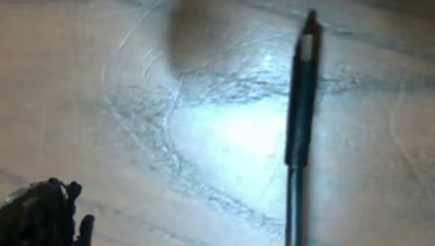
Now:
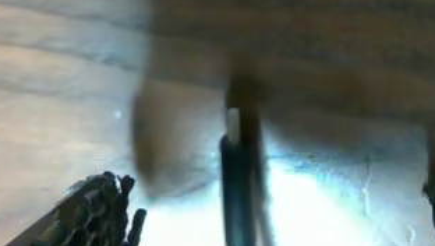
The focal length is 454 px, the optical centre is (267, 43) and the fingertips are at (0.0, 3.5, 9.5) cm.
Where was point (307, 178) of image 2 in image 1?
[348, 97]
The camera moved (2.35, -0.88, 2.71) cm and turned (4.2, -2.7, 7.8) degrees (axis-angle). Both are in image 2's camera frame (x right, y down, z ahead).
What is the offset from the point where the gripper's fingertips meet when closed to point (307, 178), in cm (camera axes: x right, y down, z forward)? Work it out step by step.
In image 1: (348, 97)
Lens distortion: small
With the camera's turn undone = (348, 97) rotated by (-4.2, 2.7, -7.8) degrees = (380, 118)
Disparity in x = 380 − 307 = 73 px
Pixels from centre = 380 − 267 = 113 px
Depth = (focal length × move right − pixels from centre × move ahead) / disparity = (454 × 2.35 − 113 × 2.71) / 73 = (1066.9 − 306.23) / 73 = 760.67 / 73 = 10.4 cm
Right of the camera = (x − centre x) × depth / focal length = (307 − 267) × 10.4 / 454 = 0.9 cm
Down from the camera = (y − centre y) × depth / focal length = (178 − 43) × 10.4 / 454 = 3.1 cm
From the fingertips = (right, down, depth) − fingertips = (0.9, 3.1, 10.4) − (0.0, 3.5, 9.5) = (0.9, -0.4, 0.9) cm
Between the fingers? maybe
